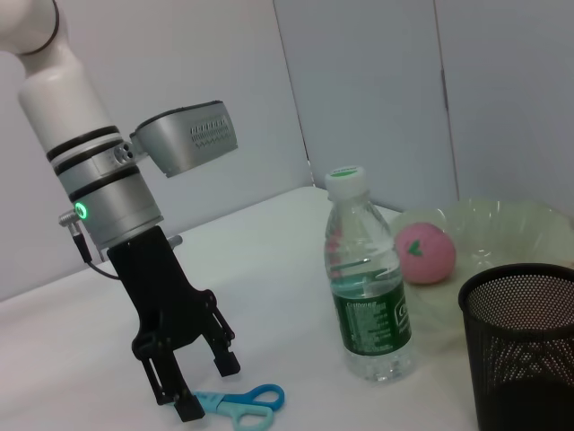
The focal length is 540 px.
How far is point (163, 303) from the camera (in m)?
0.421
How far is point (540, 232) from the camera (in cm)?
55.3
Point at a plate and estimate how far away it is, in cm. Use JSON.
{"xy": [511, 229], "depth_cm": 58.3}
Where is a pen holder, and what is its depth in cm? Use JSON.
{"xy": [524, 341], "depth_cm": 31.1}
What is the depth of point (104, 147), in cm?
40.5
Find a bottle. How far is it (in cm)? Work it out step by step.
Position in the image: (367, 287)
Edge pixels: (340, 168), (389, 380)
Size in the image = √((389 − 340)² + (380 − 168)²) = 218 px
True size ≈ 18.2 cm
Distance from the camera = focal length × true size ÷ size in the image = 540 × 18.2 ÷ 218 = 45.1 cm
